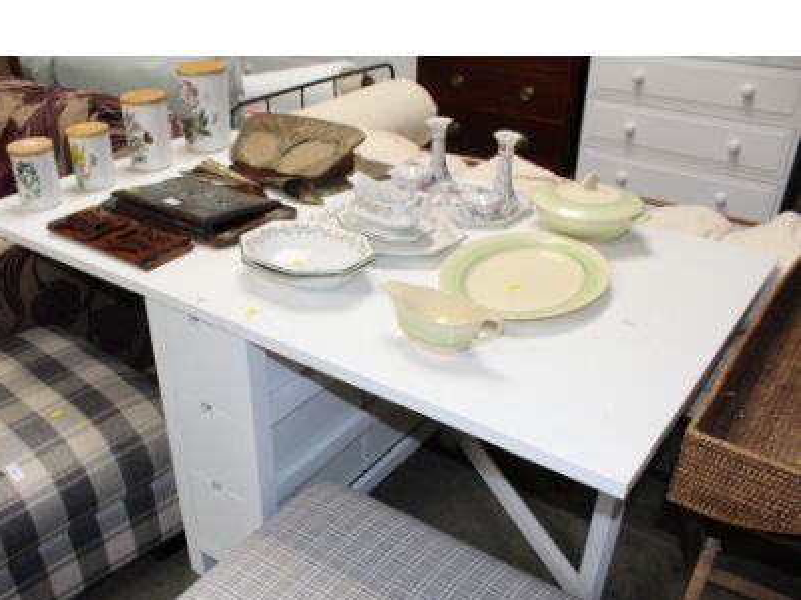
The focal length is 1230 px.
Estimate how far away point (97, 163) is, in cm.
261.6
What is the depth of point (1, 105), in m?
3.449
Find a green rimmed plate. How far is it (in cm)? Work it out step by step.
Location: (526, 273)
Endpoints: (440, 271), (611, 277)
Span in pixels = √((611 - 440)² + (277 - 271)²) = 171 px
Real span ≈ 30.4 cm
Distance from the camera = focal length · real span / span in pixels = 1230 · 30.4 / 171 = 218.7 cm
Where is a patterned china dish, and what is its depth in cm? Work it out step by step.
Location: (306, 253)
Endpoints: (241, 247), (372, 257)
Span in pixels = √((372 - 241)² + (257 - 247)²) = 131 px
Real span ≈ 23.9 cm
Distance from the camera = focal length · real span / span in pixels = 1230 · 23.9 / 131 = 224.4 cm
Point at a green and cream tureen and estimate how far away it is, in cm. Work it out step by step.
Location: (587, 207)
Endpoints: (530, 197), (639, 213)
Span in pixels = √((639 - 530)² + (213 - 197)²) = 110 px
Real span ≈ 20.4 cm
Distance from the camera = focal length · real span / span in pixels = 1230 · 20.4 / 110 = 228.1 cm
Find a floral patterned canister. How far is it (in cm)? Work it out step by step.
Location: (203, 105)
Endpoints: (199, 61), (207, 151)
Span in pixels = √((207 - 199)² + (151 - 61)²) = 90 px
Real span ≈ 20.4 cm
Distance from the camera = focal length · real span / span in pixels = 1230 · 20.4 / 90 = 278.8 cm
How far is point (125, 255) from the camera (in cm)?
231.0
